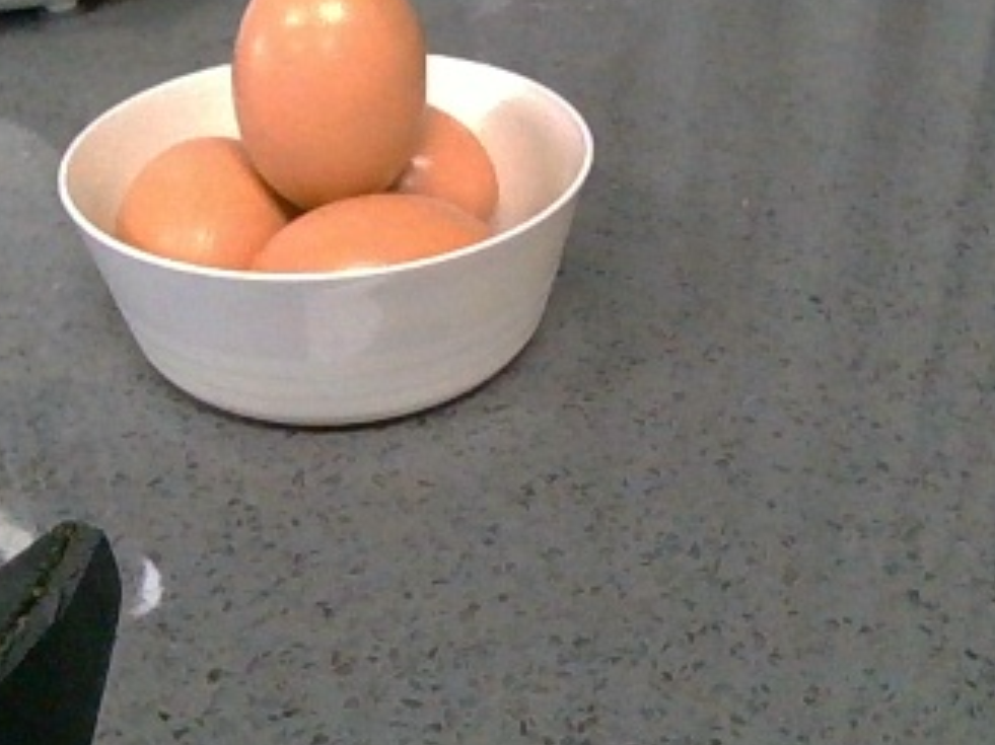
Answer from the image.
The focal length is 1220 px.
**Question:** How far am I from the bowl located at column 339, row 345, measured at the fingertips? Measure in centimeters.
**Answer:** ~14.0 centimetres

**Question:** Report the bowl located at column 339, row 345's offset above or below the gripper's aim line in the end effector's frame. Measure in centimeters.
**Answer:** down 5.8 centimetres

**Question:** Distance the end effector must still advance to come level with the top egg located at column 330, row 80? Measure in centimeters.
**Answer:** ~16.2 centimetres

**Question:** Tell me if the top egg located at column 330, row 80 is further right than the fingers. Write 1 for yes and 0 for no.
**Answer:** 0

